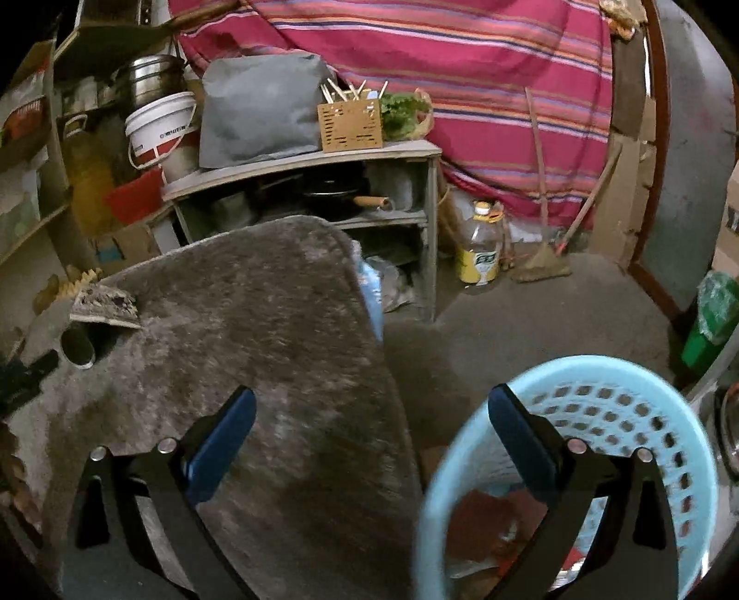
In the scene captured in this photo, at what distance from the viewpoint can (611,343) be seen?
0.759 meters

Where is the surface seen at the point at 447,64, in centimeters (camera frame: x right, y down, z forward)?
(27.6, -85.7, 72.5)

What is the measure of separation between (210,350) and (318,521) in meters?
0.170

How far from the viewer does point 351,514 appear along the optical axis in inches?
4.57

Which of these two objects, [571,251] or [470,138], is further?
[571,251]

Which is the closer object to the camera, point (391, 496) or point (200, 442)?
point (200, 442)

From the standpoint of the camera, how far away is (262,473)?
136mm

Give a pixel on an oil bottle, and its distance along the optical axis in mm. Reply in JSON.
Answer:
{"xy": [478, 249], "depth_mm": 946}

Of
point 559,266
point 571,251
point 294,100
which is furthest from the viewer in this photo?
point 571,251

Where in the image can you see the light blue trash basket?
(647,393)

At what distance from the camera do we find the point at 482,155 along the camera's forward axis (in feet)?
3.152

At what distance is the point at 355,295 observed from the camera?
0.297m

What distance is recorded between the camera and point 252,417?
0.327 feet

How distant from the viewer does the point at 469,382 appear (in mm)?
756

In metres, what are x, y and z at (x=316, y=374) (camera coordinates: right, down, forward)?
(-0.037, 0.049, 0.191)

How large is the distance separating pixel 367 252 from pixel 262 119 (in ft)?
1.840

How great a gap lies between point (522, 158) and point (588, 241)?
637 millimetres

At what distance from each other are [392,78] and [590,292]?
1.174 m

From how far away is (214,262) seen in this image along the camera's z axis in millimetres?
343

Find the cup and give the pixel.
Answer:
(78, 344)
